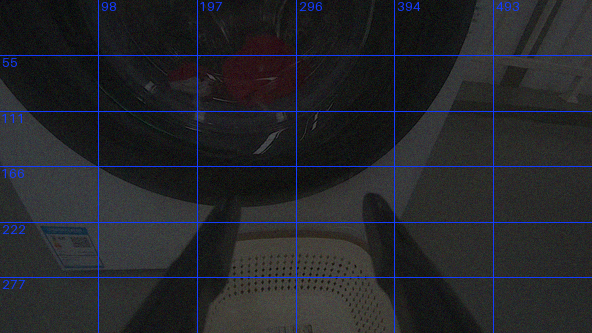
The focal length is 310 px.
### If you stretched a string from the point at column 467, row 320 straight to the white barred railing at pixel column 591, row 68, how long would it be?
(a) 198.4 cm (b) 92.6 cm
(a) 198.4 cm

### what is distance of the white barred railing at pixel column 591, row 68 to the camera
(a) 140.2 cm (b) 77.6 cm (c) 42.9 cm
(a) 140.2 cm

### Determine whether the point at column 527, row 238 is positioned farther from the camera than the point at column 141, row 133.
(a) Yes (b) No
(a) Yes

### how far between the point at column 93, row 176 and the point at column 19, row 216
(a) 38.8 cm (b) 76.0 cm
(a) 38.8 cm

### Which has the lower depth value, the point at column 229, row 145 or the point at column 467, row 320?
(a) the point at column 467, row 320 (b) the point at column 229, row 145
(a) the point at column 467, row 320

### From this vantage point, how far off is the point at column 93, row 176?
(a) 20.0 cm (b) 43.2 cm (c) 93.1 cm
(b) 43.2 cm

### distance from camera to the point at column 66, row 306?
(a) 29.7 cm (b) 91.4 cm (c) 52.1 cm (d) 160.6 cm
(c) 52.1 cm

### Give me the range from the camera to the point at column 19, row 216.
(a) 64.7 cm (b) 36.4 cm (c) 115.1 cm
(a) 64.7 cm

